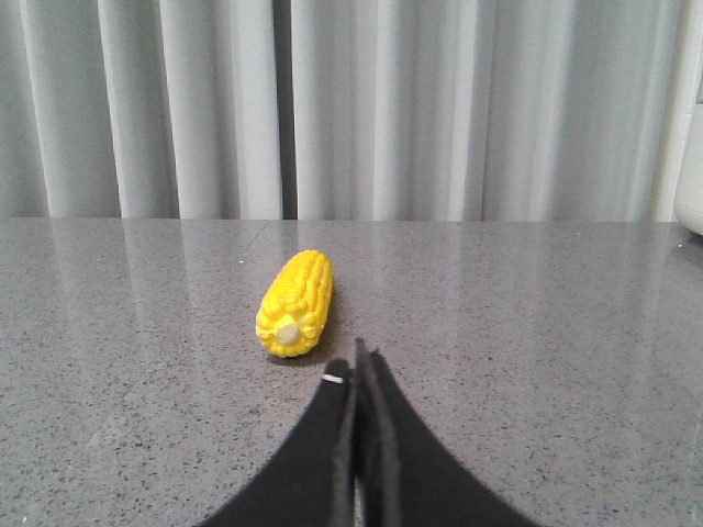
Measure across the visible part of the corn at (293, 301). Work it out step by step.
True span ≈ 4.5 cm
Edges: (267, 292), (326, 313)
Span in pixels = √((326 − 267)² + (313 − 292)²) = 63 px
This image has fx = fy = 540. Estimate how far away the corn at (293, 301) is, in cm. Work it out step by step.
Distance = focal length × true span / span in pixels = 540 × 4.5 / 63 = 38.6 cm
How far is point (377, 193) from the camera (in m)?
0.765
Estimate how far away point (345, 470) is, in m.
0.073
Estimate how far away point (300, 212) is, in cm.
79.8
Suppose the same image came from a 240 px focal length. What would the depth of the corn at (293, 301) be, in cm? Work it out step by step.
Distance = focal length × true span / span in pixels = 240 × 4.5 / 63 = 17.1 cm
